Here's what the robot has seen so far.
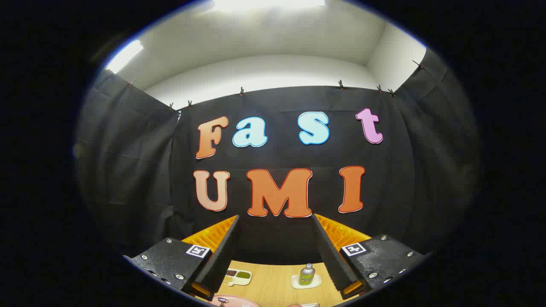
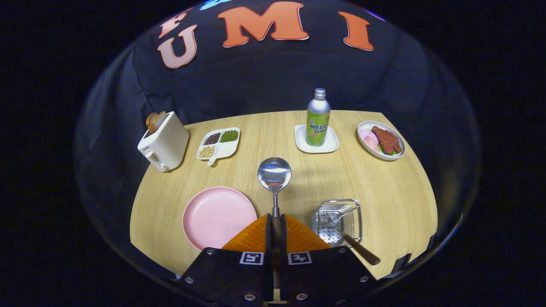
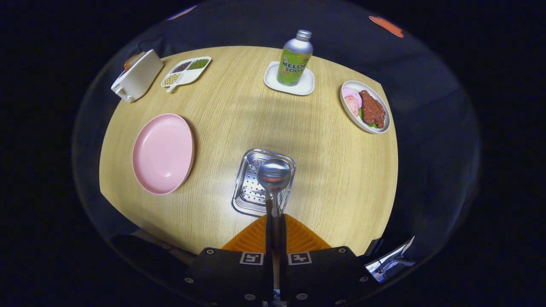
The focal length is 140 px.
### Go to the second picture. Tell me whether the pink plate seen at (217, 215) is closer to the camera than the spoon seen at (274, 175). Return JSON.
{"result": false}

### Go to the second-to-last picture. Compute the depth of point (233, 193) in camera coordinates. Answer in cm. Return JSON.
{"result_cm": 32.9}

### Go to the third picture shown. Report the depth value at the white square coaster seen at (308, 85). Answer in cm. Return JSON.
{"result_cm": 32.4}

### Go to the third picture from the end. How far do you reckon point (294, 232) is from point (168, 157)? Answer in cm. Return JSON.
{"result_cm": 105.4}

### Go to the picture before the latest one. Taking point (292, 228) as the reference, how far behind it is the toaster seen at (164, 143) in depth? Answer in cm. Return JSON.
{"result_cm": 24.8}

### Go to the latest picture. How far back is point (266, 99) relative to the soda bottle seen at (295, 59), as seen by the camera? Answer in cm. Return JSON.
{"result_cm": 10.1}

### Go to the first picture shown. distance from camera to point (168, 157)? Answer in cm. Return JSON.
{"result_cm": 83.7}

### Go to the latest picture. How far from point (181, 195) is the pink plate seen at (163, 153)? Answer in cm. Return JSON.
{"result_cm": 12.3}

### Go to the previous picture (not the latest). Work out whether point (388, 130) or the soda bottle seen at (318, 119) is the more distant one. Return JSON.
{"result": "point (388, 130)"}

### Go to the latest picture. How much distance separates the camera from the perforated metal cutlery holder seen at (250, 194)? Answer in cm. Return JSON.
{"result_cm": 26.8}

